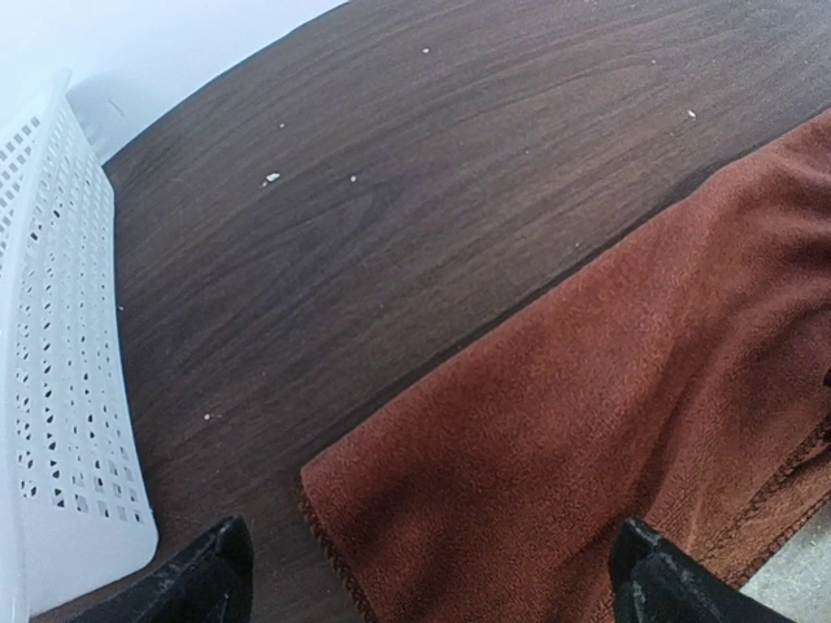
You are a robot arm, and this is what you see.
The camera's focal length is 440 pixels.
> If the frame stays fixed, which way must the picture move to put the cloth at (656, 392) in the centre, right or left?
left
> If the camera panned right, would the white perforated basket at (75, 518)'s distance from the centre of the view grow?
yes
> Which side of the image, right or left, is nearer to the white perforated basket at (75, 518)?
left
